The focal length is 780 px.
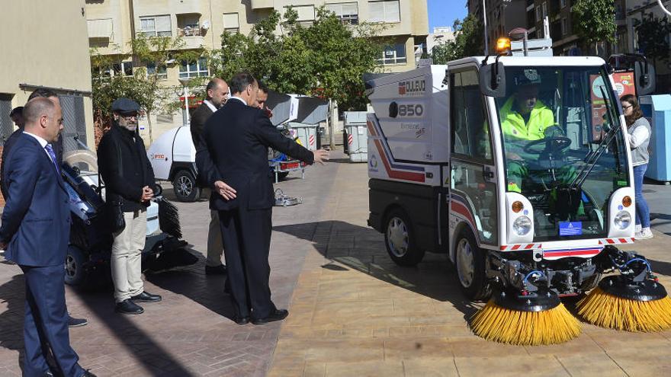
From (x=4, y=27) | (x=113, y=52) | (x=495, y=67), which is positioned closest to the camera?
(x=495, y=67)

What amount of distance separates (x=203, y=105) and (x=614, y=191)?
4.28 metres

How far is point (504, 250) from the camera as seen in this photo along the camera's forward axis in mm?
6109

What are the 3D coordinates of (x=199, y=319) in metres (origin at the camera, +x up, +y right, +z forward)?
(-1.14, -1.18, 6.77)

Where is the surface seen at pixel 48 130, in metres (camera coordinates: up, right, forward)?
(0.37, -1.83, 4.99)

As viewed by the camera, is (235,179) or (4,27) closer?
(235,179)

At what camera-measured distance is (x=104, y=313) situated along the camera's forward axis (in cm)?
711

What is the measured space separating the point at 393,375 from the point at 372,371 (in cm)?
17

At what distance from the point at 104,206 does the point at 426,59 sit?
12.2ft

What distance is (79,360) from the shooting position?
5668 mm

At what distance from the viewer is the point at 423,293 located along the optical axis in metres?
7.34

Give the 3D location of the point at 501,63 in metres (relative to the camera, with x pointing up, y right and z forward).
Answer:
(0.94, 1.25, 5.91)

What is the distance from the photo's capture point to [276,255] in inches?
383

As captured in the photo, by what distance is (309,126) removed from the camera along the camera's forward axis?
28141 mm

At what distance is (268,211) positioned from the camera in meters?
6.46

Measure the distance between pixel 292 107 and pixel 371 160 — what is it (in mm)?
12946

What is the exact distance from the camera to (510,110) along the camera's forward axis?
6.30 m

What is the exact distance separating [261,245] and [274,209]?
826 cm

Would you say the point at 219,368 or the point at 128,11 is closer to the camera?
the point at 219,368

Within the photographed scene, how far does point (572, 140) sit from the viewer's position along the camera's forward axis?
6.37 m

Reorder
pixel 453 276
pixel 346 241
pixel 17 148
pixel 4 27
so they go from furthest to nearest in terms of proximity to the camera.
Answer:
pixel 4 27
pixel 346 241
pixel 453 276
pixel 17 148

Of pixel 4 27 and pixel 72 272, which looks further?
pixel 4 27

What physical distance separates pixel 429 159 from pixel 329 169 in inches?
689
